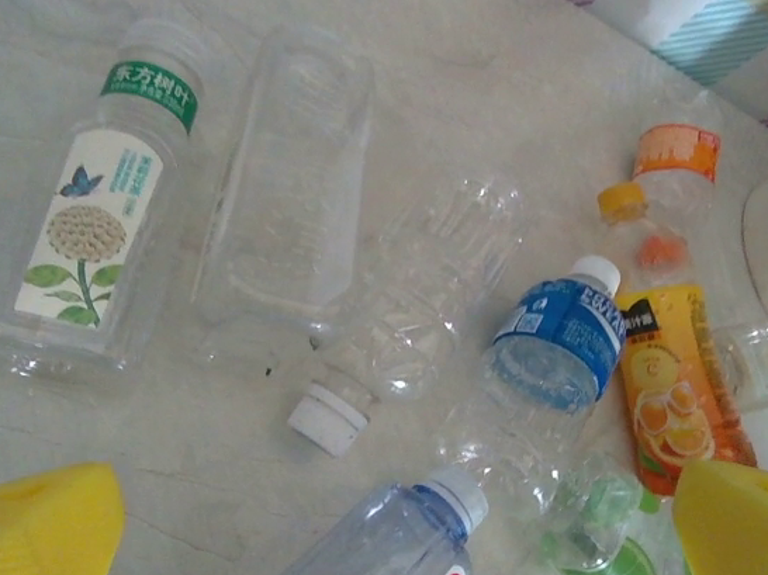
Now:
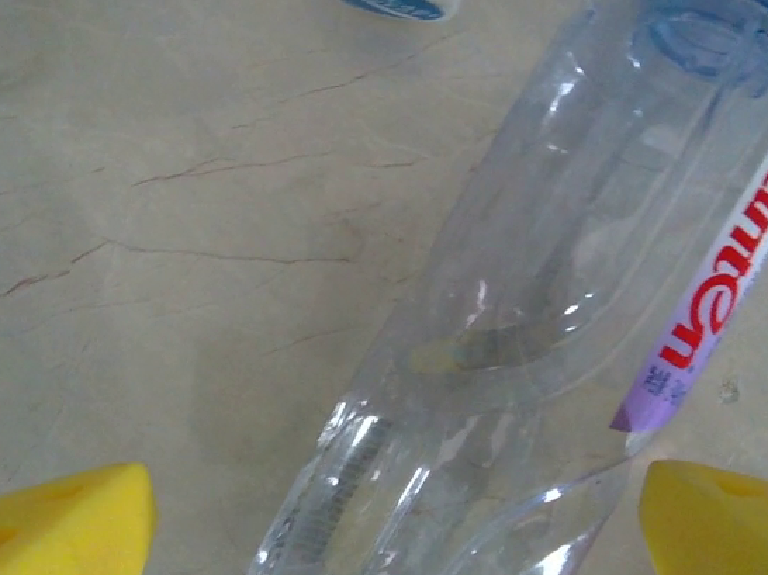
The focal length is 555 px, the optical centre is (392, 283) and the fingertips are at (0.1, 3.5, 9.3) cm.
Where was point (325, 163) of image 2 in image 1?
[242, 499]
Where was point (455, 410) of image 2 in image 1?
out of view
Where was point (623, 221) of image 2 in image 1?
out of view
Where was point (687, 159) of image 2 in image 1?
out of view
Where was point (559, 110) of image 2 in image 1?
[366, 522]
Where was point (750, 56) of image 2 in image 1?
[443, 538]
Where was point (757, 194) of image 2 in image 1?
out of view
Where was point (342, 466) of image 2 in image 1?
out of view
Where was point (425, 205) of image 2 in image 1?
[284, 543]
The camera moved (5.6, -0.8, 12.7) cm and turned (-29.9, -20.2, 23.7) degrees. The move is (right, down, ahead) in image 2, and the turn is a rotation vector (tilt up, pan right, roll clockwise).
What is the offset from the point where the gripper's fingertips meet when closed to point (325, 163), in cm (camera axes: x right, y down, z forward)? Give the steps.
In image 1: (242, 499)
Lens distortion: small
With the camera's turn undone = (242, 499) rotated by (29.9, 20.2, -23.7) degrees = (477, 202)
Disparity in x = 477 - 325 = 152 px
Pixels from centre = 477 - 392 = 85 px
Depth = (focal length * move right - pixels from centre * move ahead) / disparity = (555 * 5.6 - 85 * 12.7) / 152 = (3108 - 1079.5) / 152 = 2028.5 / 152 = 13.3 cm
Right of the camera = (x - centre x) * depth / focal length = (325 - 392) * 13.3 / 555 = -1.6 cm
Down from the camera = (y - centre y) * depth / focal length = (163 - 283) * 13.3 / 555 = -2.9 cm
From the fingertips = (right, down, depth) - fingertips = (-1.6, -2.9, 13.3) - (0.1, 3.5, 9.3) = (-1.7, -6.4, 4.0) cm
Between the fingers? no
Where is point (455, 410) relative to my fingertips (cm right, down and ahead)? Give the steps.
In image 1: out of view, so can't triangulate
Estimated depth ~ 13.8 cm
Right of the camera = (x - centre x) * depth / focal length = (455 - 392) * 13.8 / 555 = 1.6 cm
Down from the camera = (y - centre y) * depth / focal length = (410 - 283) * 13.8 / 555 = 3.2 cm
From the fingertips = (right, down, depth) - fingertips = (1.6, 3.2, 13.8) - (0.1, 3.5, 9.3) = (1.5, -0.3, 4.5) cm
Between the fingers? no
